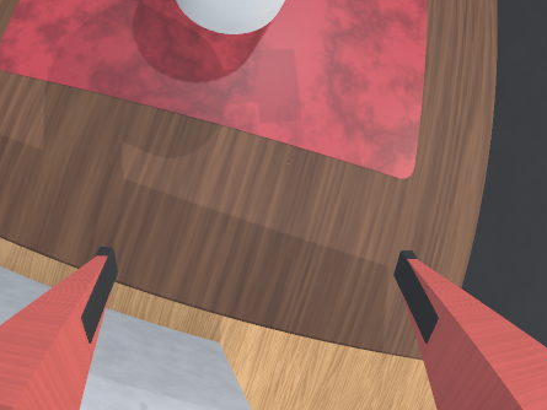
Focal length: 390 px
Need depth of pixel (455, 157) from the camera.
0.333 metres.
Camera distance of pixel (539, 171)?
0.498 metres.
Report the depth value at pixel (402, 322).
0.312 metres.
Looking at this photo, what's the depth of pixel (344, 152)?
0.300 metres.
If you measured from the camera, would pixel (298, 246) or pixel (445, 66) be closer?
Pixel (298, 246).
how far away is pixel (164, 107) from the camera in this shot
0.264 metres.
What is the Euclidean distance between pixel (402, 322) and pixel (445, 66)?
0.235 metres.
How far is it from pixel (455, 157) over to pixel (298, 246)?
0.171 metres.
